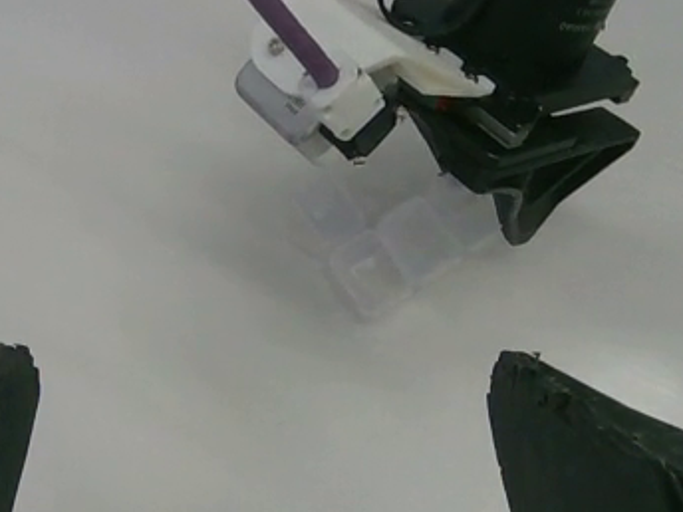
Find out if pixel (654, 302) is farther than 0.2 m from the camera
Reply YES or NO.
YES.
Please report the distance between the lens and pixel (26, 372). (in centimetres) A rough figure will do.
14 cm, roughly.
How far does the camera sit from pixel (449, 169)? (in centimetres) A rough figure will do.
It's about 29 cm away.
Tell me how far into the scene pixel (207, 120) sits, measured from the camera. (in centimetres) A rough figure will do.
It's about 46 cm away.
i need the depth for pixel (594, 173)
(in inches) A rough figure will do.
14 in from the camera.
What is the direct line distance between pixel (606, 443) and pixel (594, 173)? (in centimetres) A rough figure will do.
roughly 27 cm
